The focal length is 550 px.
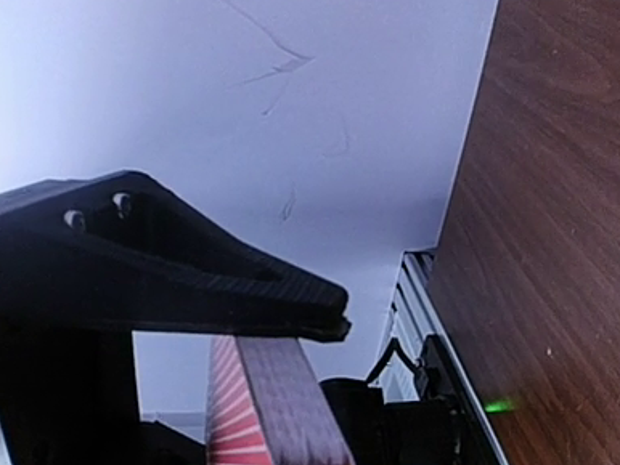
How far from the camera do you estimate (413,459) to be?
16.45 inches

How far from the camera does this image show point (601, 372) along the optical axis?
0.898ft

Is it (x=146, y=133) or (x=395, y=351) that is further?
(x=395, y=351)

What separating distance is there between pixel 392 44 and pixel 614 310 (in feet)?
1.018

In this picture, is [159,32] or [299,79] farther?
[299,79]

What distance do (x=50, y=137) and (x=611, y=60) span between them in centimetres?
47.9

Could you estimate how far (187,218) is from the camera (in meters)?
0.142

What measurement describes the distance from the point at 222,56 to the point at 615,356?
0.394m

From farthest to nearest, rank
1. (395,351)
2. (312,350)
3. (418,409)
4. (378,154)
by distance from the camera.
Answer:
1. (312,350)
2. (395,351)
3. (378,154)
4. (418,409)

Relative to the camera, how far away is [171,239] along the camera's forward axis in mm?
144

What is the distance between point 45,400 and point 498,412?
0.351 meters

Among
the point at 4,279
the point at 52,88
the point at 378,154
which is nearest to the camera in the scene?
the point at 4,279

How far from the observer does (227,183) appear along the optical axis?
1.779ft

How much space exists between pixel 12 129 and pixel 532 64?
46.8 cm

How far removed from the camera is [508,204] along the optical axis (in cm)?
39.2

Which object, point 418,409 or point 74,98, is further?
point 74,98

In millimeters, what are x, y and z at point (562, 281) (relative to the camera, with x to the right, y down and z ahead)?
(160, 29, 319)

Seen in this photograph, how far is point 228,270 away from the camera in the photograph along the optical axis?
0.135m

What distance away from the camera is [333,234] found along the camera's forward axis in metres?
0.589

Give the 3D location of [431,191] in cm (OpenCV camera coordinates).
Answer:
(12.8, -4.4, 56.8)

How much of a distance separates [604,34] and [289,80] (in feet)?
0.936

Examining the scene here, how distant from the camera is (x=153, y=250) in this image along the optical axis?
0.481 feet

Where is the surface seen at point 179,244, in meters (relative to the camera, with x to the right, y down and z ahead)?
(-0.035, 0.003, 0.144)
